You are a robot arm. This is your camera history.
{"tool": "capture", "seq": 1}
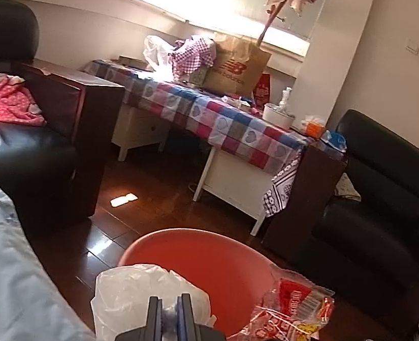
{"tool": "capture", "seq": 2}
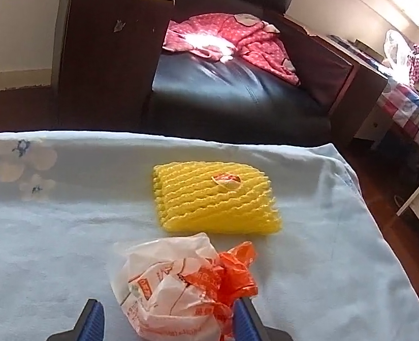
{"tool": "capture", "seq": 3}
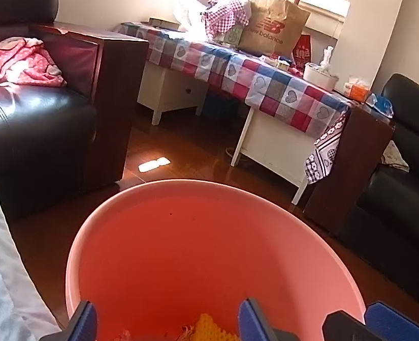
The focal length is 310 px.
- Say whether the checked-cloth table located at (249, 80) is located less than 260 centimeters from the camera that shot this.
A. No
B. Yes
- B.
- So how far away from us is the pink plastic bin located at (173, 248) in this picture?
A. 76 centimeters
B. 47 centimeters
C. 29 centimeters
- C.
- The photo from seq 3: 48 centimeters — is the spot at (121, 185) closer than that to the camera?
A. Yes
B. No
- B.
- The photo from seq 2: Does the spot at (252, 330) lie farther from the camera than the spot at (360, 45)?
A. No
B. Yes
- A.
